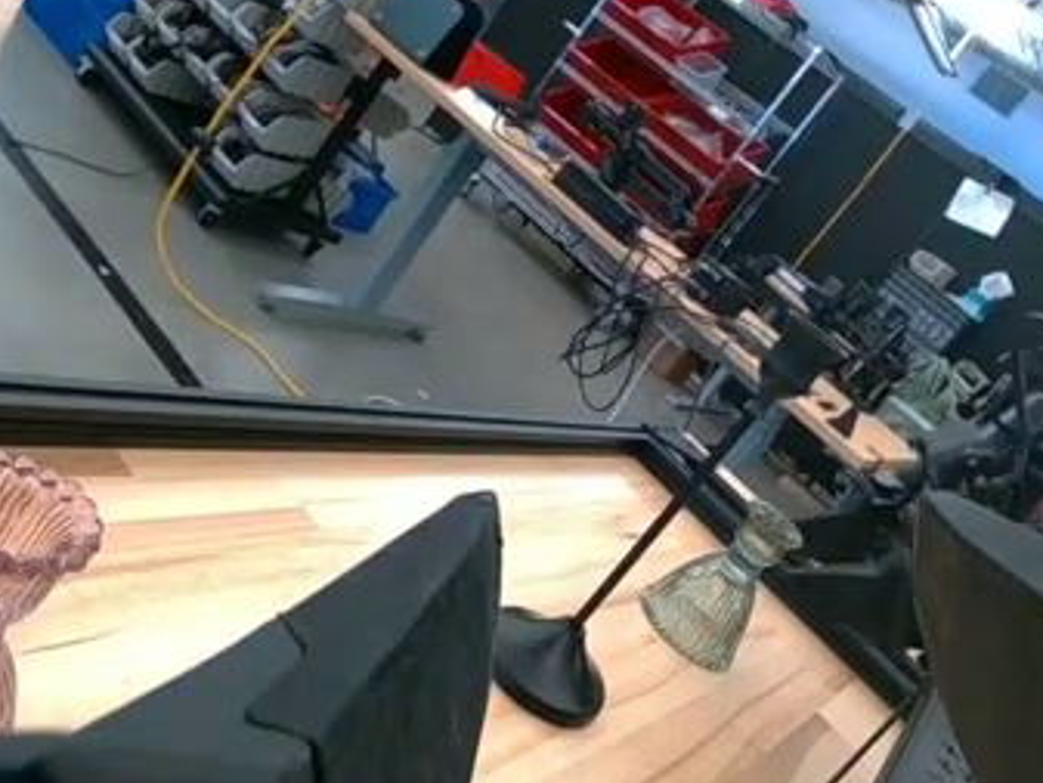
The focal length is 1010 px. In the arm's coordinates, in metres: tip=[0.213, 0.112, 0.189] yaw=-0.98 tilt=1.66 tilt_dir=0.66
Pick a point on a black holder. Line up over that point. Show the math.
Black holder: pixel (543, 670)
Going straight down, the gripper lands: below the image
Gap right in the image ≈ 0.084 m
Gap up in the image ≈ 0.310 m
Image right, in the arm's axes = (cos(yaw), sin(yaw)) = (cos(-0.98), sin(-0.98)) = (0.557, -0.830)
Image up, in the arm's axes = (-sin(yaw), cos(yaw)) = (0.830, 0.557)
Move = gap right × image right + gap up × image up = 0.084 × (0.557, -0.830) + 0.310 × (0.830, 0.557) = (0.304, 0.103) m
Goal = tip + move = (0.213, 0.112) + (0.304, 0.103) = (0.517, 0.215) m
Length of the move = √(0.304² + 0.103²) = 0.321 m
Lined up already (within 0.02 m)? 0.321 ≥ 0.02, so no
